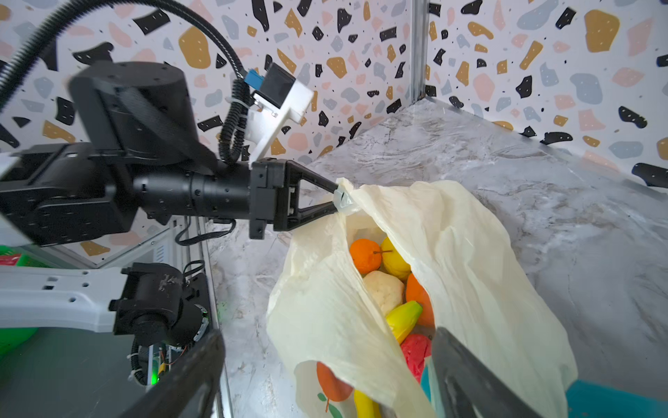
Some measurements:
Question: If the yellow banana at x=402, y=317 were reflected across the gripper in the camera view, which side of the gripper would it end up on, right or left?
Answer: Left

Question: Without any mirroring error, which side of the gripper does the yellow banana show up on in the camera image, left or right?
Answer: Right

